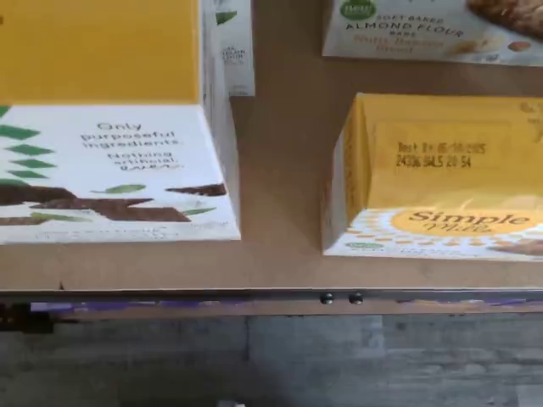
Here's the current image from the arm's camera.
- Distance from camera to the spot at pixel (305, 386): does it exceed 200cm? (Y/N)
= N.
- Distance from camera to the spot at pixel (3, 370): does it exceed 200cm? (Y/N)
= N.
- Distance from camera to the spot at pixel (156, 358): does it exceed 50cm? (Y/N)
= Y.
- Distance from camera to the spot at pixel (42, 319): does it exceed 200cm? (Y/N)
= N.
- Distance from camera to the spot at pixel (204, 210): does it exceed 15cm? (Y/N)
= Y.
